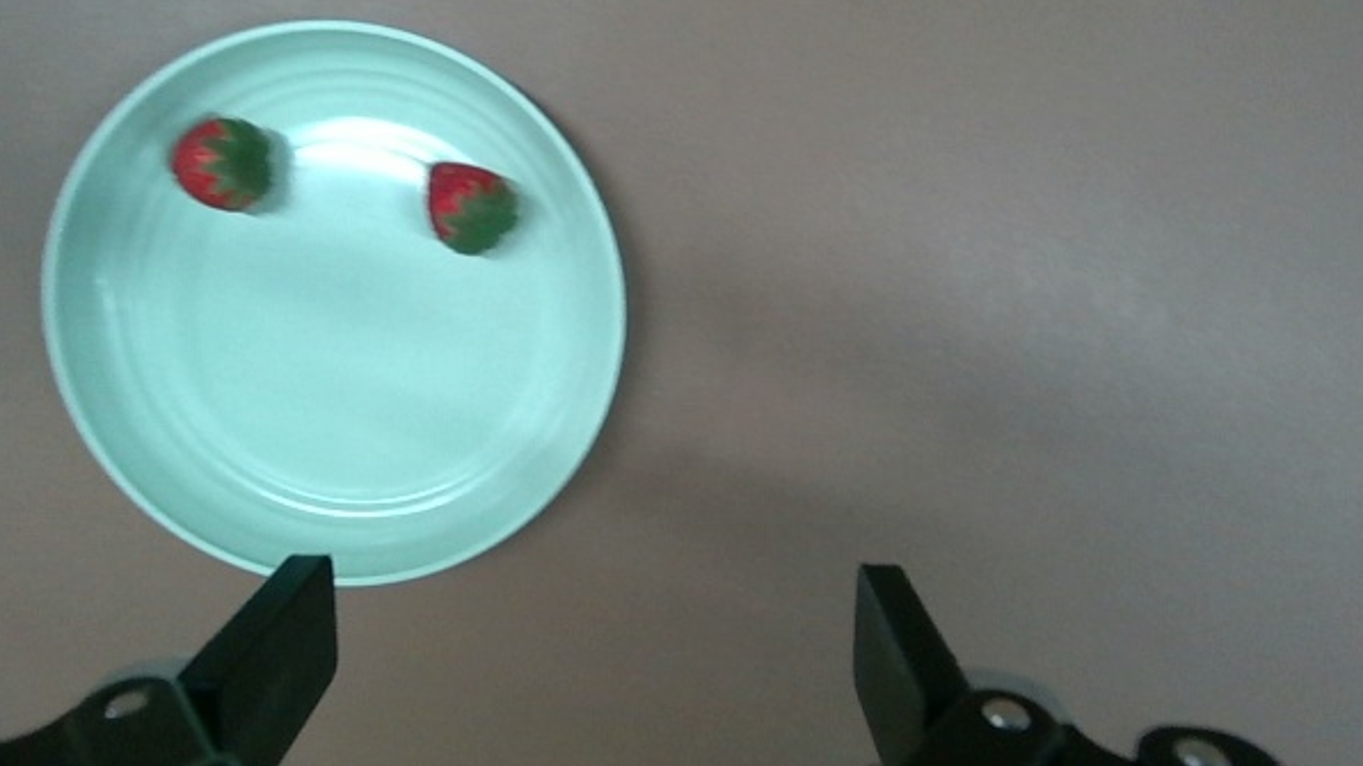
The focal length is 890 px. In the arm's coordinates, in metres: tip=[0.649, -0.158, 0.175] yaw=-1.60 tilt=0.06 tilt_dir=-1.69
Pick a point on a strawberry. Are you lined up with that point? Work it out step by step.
Strawberry: pixel (469, 200)
Going straight down, the gripper lands at: (597, 412)
Offset right in the picture ≈ -0.040 m
Offset up in the picture ≈ 0.077 m
Picture right, in the arm's axes = (cos(yaw), sin(yaw)) = (cos(-1.60), sin(-1.60)) = (-0.029, -1.000)
Picture up, in the arm's axes = (-sin(yaw), cos(yaw)) = (1.000, -0.029)
Move = offset right × picture right + offset up × picture up = -0.040 × (-0.029, -1.000) + 0.077 × (1.000, -0.029) = (0.078, 0.038) m
Target = tip + move = (0.649, -0.158) + (0.078, 0.038) = (0.727, -0.120) m
Length of the move = √(0.078² + 0.038²) = 0.087 m
Lined up (within 0.02 m)? 0.087 ≥ 0.02, so no
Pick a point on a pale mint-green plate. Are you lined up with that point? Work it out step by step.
Pale mint-green plate: pixel (303, 380)
Going straight down, the gripper lands at: (597, 412)
Offset right in the picture ≈ -0.110 m
Offset up in the picture ≈ 0.011 m
Picture right, in the arm's axes = (cos(yaw), sin(yaw)) = (cos(-1.60), sin(-1.60)) = (-0.029, -1.000)
Picture up, in the arm's axes = (-sin(yaw), cos(yaw)) = (1.000, -0.029)
Move = offset right × picture right + offset up × picture up = -0.110 × (-0.029, -1.000) + 0.011 × (1.000, -0.029) = (0.014, 0.110) m
Target = tip + move = (0.649, -0.158) + (0.014, 0.110) = (0.663, -0.048) m
Length of the move = √(0.014² + 0.110²) = 0.111 m
Lined up (within 0.02 m)? 0.111 ≥ 0.02, so no
